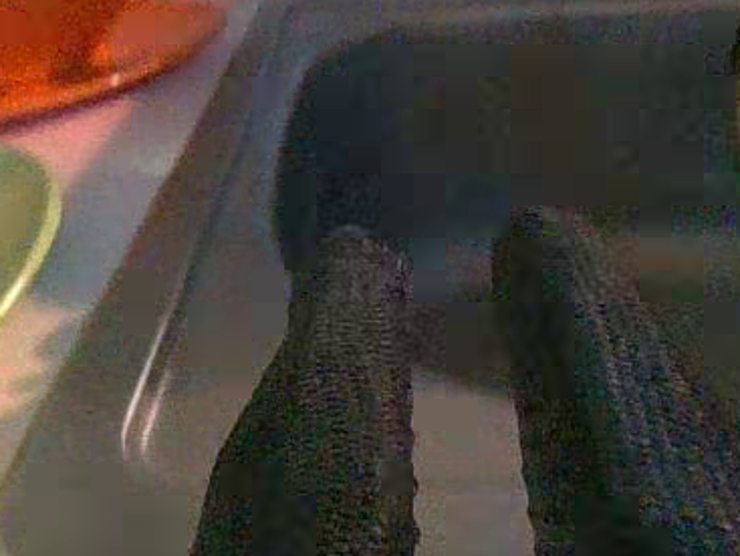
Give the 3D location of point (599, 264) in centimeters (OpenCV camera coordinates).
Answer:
(2.4, -0.1, 8.6)

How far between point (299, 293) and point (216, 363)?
9.4 cm

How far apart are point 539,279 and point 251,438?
3.5 centimetres

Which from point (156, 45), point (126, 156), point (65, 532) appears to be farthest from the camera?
point (156, 45)

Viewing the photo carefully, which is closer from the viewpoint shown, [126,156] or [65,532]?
[65,532]

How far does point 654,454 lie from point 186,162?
0.237 m

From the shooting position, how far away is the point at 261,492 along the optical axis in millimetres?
65

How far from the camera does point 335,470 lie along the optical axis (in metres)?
0.065

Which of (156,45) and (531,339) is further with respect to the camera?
(156,45)

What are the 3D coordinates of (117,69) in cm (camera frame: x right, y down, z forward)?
(-11.0, -9.1, 34.8)

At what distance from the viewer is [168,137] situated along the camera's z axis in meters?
0.301

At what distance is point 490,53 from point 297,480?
1.364ft

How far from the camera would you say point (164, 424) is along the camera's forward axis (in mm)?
164

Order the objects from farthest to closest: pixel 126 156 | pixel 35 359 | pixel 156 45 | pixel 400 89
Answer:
pixel 400 89 > pixel 156 45 > pixel 126 156 > pixel 35 359

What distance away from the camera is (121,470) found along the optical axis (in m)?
0.152

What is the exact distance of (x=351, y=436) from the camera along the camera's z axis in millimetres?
67

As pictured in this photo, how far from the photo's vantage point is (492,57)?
1.473 ft

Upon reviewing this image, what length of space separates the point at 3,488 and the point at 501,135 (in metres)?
0.368

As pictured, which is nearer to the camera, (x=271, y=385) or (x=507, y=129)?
(x=271, y=385)

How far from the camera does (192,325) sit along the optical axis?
0.633 ft

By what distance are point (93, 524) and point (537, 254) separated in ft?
0.308

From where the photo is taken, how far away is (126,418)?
0.541ft

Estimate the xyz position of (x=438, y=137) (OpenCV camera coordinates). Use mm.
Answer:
(39, -79, 453)
